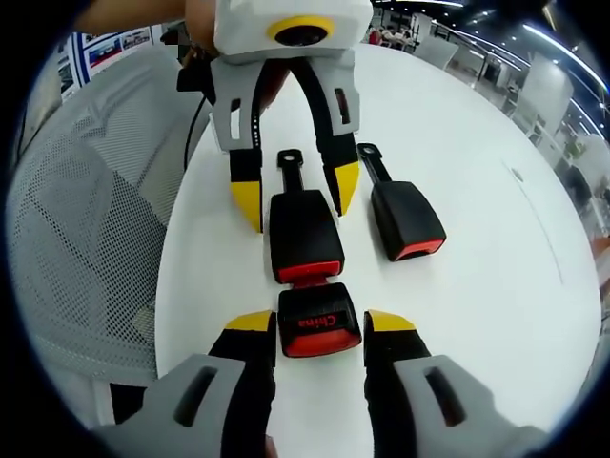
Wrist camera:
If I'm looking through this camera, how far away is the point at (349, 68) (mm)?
Looks like 105 millimeters.
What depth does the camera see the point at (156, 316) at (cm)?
I'd say 13 centimeters.
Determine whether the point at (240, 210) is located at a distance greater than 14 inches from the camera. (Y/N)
N
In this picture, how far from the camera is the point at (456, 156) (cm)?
Roughly 26 centimeters from the viewpoint.
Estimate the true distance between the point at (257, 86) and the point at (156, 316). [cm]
Straight line: 20 centimeters.
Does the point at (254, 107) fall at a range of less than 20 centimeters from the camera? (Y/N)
Y
